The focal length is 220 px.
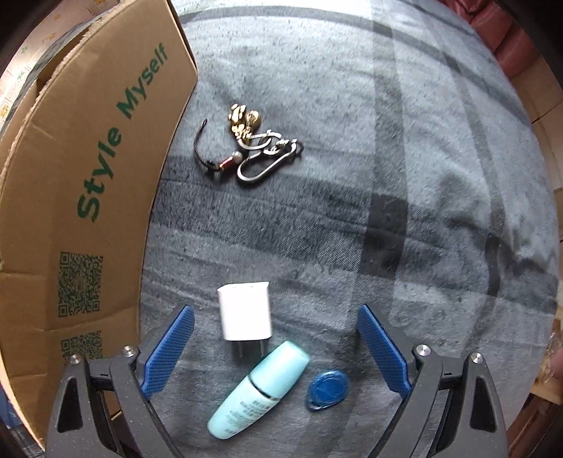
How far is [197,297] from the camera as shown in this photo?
13.0cm

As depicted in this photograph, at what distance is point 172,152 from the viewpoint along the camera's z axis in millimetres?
144

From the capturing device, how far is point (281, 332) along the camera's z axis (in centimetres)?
12.5

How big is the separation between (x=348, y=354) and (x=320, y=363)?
0.019 metres

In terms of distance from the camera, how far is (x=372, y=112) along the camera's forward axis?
14.0 cm

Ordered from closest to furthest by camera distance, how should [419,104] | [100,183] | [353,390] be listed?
[100,183] → [353,390] → [419,104]

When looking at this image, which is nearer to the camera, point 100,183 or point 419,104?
point 100,183

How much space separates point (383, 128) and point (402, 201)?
0.062 meters

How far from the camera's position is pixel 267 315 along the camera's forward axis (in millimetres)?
114

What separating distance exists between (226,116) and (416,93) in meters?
0.183

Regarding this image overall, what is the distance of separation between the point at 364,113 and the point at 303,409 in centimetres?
22.4

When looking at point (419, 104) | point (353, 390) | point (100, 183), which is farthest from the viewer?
point (419, 104)

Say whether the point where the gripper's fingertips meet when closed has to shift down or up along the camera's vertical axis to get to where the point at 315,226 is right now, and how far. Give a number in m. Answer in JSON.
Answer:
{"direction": "up", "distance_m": 0.047}

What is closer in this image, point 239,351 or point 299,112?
point 239,351

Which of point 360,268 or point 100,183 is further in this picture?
point 360,268

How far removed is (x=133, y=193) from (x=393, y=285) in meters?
0.176

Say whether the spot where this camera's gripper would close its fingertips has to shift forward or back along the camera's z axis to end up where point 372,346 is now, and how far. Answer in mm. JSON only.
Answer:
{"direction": "back", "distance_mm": 36}

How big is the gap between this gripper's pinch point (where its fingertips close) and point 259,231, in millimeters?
46

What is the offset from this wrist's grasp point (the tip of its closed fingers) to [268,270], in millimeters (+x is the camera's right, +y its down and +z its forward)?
(-7, -20, 1)

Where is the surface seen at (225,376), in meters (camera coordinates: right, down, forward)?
(-0.035, 0.088, 0.122)

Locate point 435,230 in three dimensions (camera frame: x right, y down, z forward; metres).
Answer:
(0.112, -0.010, 0.124)

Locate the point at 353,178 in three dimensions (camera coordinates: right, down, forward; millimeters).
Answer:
(50, -43, 135)

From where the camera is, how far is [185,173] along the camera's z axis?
141 mm

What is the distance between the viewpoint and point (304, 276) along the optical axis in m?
0.129

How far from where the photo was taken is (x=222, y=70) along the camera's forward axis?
154 mm

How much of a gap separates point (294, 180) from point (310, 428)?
177mm

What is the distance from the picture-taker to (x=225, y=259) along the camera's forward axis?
0.133 metres
